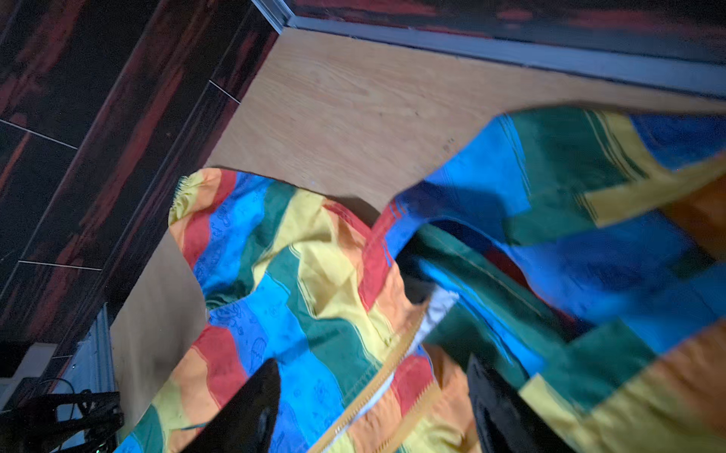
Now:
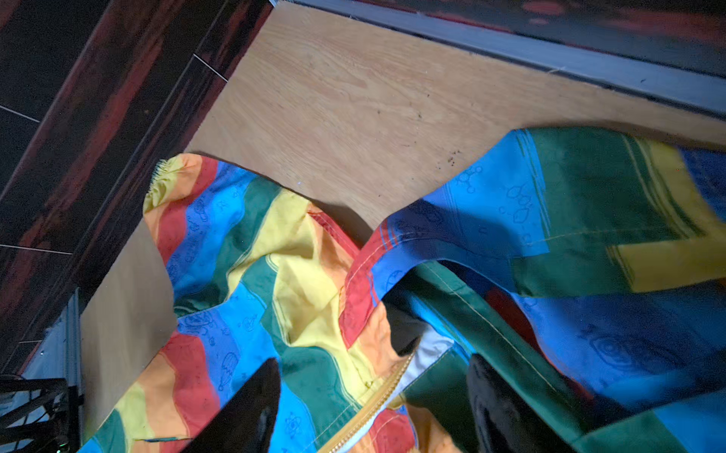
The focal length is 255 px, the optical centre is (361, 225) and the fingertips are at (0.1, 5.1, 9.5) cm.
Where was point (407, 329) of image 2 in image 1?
[418, 290]
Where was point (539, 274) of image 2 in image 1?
[524, 227]
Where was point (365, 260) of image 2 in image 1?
[378, 231]
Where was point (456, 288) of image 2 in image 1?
[457, 249]
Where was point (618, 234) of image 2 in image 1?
[584, 186]
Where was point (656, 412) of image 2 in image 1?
[621, 317]
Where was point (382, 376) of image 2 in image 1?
[398, 333]
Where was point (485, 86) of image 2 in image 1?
[470, 83]
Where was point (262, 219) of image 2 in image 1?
[281, 217]
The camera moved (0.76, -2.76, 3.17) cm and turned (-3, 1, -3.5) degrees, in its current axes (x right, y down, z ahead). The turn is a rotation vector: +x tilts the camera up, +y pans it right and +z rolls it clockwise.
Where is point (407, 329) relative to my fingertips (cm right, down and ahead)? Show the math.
Match in image 1: (418, 290)
Lens distortion: small
Corrected for the turn = (418, 290) rotated by (3, -1, 3.5) degrees = (409, 279)
Parallax in y = 279 − 329 = -50 px
Pixels from centre = 279 − 225 = 54 px
Depth = (focal length × move down − pixels from centre × move ahead) ÷ parallax = (255 × (-2.76) − 54 × 3.17) ÷ (-50) = (-703.8 − 171.18) ÷ (-50) = -874.98 ÷ (-50) = 17.5 cm
Right of the camera ≈ 3.2 cm
Down from the camera ≈ 6.7 cm
Offset = (right, down, depth) − fingertips = (3.2, 6.7, 17.5) − (0.1, 5.1, 9.5) = (3.1, 1.6, 8.0) cm
Between the fingers? no
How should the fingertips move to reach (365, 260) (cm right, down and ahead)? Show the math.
Match in image 1: (378, 231)
Lens distortion: small
Corrected for the turn = (378, 231) rotated by (3, -1, 3.5) degrees = (374, 219)
Parallax in y = 219 − 260 = -41 px
Pixels from centre = 219 − 225 = -6 px
Depth = (focal length × move down − pixels from centre × move ahead) ÷ parallax = (255 × (-2.76) − (-6) × 3.17) ÷ (-41) = (-703.8 − (-19.02)) ÷ (-41) = -684.78 ÷ (-41) = 16.7 cm
Right of the camera ≈ 0.3 cm
Down from the camera ≈ 2.1 cm
Offset = (right, down, depth) − fingertips = (0.3, 2.1, 16.7) − (0.1, 5.1, 9.5) = (0.2, -3.0, 7.2) cm
Between the fingers? no
